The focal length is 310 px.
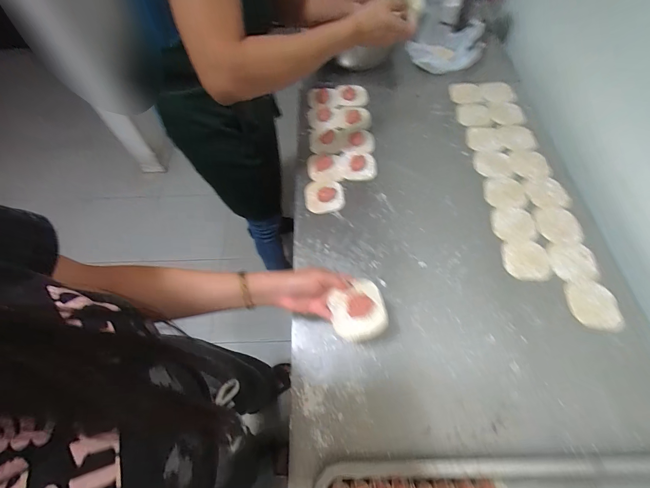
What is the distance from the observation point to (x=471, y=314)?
53.1cm

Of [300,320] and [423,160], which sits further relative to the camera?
[423,160]

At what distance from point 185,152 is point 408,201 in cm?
59.2

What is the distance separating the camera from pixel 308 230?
61.9 centimetres

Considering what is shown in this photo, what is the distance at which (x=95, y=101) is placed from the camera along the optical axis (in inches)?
53.11

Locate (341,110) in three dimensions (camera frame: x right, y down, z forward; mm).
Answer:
(41, -343, 782)

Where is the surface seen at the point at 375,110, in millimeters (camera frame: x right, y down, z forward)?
(129, -342, 780)

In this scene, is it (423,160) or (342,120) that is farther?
(342,120)

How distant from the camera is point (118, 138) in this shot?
1.68 metres

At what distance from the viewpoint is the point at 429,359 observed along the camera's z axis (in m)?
0.50

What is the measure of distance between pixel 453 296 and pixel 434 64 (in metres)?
0.64

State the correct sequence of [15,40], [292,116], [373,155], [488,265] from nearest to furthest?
[488,265] < [373,155] < [292,116] < [15,40]

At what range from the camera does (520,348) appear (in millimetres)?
496

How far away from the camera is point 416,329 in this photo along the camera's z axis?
1.713 ft

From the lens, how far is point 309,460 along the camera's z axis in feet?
1.43

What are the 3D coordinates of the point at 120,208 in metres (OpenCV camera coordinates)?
(-1.199, -0.207, 1.792)

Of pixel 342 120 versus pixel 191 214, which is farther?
pixel 191 214

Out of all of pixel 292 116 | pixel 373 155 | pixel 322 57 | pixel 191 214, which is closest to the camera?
pixel 322 57

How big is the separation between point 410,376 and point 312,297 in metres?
0.21

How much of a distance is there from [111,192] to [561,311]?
6.882 ft

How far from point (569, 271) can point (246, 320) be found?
123.2cm

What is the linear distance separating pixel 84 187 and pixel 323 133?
5.648 ft

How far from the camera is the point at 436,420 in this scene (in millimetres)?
455
